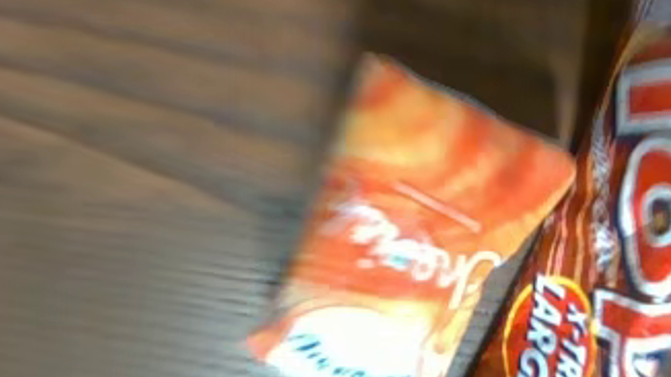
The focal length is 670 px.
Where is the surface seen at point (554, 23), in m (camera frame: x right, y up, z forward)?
(0.053, 0.040, 0.166)

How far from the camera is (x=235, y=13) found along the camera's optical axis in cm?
17.5

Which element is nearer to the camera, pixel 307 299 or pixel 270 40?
pixel 307 299

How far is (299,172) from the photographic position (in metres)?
0.178

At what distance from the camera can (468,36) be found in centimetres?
16.9

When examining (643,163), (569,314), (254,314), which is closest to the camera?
(643,163)

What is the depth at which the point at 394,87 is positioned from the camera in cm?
14.5

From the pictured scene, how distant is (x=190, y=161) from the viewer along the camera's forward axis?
181 mm

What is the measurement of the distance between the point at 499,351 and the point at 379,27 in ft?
0.287

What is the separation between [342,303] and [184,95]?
0.073 m

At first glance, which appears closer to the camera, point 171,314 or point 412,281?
point 412,281

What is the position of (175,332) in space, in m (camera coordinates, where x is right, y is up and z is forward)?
(-0.045, -0.041, 0.188)

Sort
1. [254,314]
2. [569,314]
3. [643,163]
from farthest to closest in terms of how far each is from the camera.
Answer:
[254,314] > [569,314] > [643,163]

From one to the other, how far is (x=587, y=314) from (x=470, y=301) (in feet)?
0.114

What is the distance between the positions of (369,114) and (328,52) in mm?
36

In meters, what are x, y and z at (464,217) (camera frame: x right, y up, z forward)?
(0.027, -0.006, 0.140)

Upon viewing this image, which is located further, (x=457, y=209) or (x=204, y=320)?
(x=204, y=320)

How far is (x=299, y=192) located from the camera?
17.9 centimetres

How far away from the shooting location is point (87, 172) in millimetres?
185

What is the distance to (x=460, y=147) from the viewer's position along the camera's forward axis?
14.1 cm

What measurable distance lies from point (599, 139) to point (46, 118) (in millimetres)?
142

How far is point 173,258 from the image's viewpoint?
18.5 centimetres

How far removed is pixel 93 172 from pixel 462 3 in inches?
4.19
